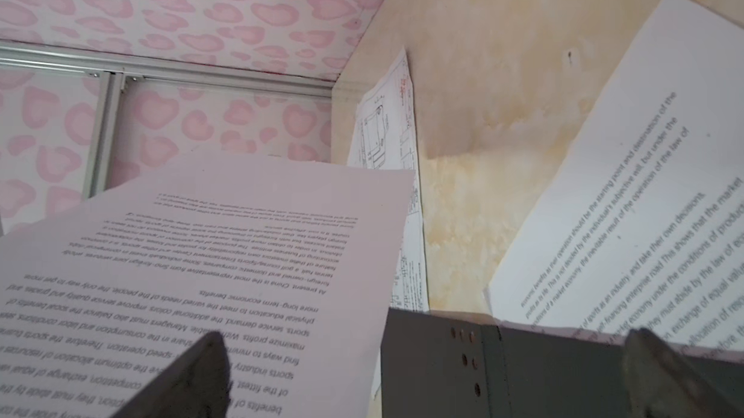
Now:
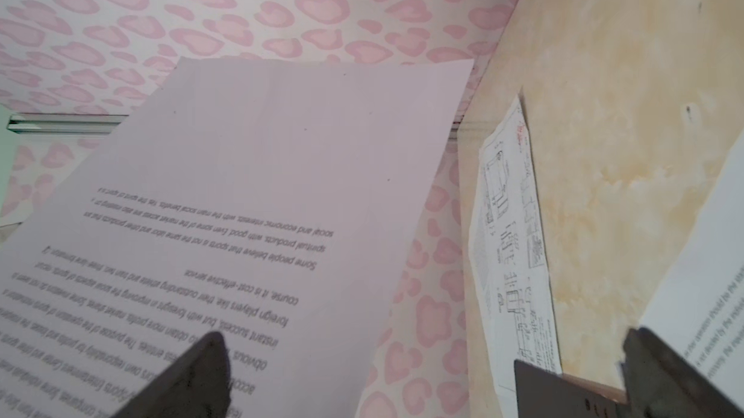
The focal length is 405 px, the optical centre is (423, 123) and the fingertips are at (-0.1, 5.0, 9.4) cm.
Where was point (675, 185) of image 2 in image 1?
[551, 123]
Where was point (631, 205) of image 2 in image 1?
[509, 145]
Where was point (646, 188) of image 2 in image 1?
[524, 128]
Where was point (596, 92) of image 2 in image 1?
[484, 42]
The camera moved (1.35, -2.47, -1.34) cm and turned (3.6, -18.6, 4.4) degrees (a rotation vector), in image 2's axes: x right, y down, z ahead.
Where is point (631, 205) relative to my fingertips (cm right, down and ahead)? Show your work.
In image 1: (509, 145)
Lens distortion: small, but non-square pixels can throw off triangulation
Depth: about 24.8 cm
Right of the camera: about 12.7 cm
Down from the camera: about 4.7 cm
Offset = (right, down, depth) - fingertips = (12.7, 4.7, 24.8) - (-0.1, 5.0, 9.4) = (12.8, -0.3, 15.4) cm
Would the fingertips close on that exact spot? no
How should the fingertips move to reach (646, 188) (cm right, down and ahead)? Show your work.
In image 1: (524, 128)
Lens distortion: small, but non-square pixels can throw off triangulation
Depth: about 23.3 cm
Right of the camera: about 12.8 cm
Down from the camera: about 3.5 cm
Offset = (right, down, depth) - fingertips = (12.8, 3.5, 23.3) - (-0.1, 5.0, 9.4) = (12.9, -1.5, 13.9) cm
Would the fingertips close on that exact spot? no
